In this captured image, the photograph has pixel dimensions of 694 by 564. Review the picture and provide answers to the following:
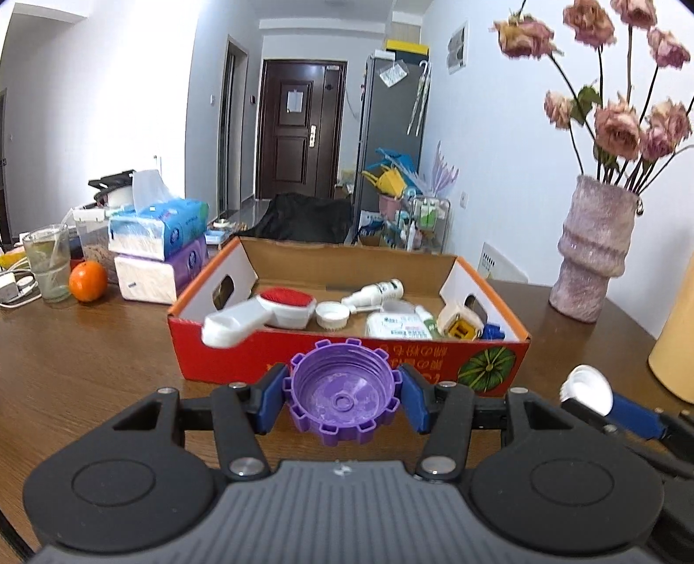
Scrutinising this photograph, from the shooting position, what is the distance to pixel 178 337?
0.252 m

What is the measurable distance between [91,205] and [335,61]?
443.9 cm

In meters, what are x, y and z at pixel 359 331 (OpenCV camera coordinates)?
(0.015, 0.058, 0.388)

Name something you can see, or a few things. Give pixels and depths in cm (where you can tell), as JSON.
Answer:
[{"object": "white spray bottle", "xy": [373, 293], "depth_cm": 42.6}, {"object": "small white lid", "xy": [331, 315], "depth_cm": 38.5}, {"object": "purple ribbed plastic cap", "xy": [341, 397], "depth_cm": 14.3}, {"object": "brown wooden desk", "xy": [83, 374], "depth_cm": 24.9}, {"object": "clear drinking glass", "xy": [47, 270]}, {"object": "flat white packet", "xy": [398, 327], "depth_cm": 32.1}]

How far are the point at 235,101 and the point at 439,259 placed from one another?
153.90 inches

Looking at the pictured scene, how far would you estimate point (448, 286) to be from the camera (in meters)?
0.471

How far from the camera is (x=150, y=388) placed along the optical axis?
257 mm

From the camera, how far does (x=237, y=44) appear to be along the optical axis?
2815mm

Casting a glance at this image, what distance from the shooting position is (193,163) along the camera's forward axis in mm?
2482

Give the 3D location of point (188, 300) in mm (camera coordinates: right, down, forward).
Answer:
(-148, 17, 281)

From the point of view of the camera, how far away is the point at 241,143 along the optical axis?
12.043 ft

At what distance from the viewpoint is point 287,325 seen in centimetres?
29.3

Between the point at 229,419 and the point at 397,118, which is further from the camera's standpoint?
the point at 397,118

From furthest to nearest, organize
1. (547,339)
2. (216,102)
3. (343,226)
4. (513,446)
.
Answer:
(216,102), (343,226), (547,339), (513,446)

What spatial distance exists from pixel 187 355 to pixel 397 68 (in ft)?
9.767

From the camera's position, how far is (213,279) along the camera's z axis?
0.343m

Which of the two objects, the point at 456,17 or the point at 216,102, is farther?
the point at 216,102

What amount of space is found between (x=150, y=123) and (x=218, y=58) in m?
1.000
